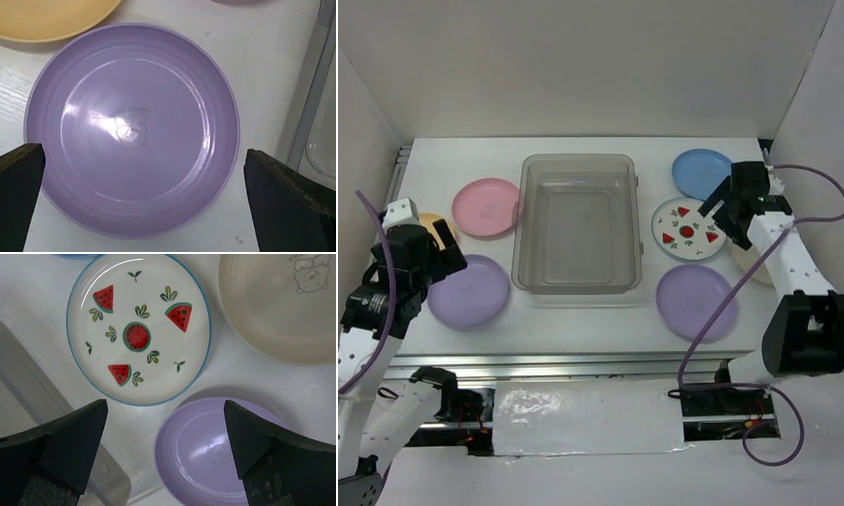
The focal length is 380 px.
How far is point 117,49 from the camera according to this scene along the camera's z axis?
0.357 metres

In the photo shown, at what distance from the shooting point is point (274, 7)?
401mm

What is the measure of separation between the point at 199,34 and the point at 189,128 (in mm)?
97

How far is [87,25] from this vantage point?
342 millimetres

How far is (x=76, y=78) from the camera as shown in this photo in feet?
1.150

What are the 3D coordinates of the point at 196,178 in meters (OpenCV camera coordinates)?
(0.027, 0.052, 0.372)

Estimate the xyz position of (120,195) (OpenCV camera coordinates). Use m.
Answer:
(-0.045, 0.066, 0.357)

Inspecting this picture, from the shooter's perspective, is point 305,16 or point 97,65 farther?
point 305,16

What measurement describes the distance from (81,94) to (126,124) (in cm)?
5.2

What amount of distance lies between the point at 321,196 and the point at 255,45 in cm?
32.2

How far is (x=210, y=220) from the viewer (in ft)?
1.232

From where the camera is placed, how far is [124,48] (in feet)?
1.176

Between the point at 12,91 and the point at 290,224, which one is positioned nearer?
the point at 290,224

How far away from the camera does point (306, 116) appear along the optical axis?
15.63 inches

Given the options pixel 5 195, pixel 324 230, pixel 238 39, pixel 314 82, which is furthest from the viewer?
pixel 238 39

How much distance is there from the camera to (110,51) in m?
0.356

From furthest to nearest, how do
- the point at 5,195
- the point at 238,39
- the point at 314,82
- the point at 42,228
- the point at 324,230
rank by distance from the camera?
the point at 238,39, the point at 42,228, the point at 314,82, the point at 5,195, the point at 324,230

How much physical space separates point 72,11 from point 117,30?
5.1 cm

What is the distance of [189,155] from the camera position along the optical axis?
0.372 m

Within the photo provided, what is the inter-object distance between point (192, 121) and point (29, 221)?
253 millimetres

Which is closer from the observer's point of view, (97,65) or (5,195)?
(5,195)

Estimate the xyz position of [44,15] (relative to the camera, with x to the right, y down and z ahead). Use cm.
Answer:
(-12.0, -10.7, 35.6)
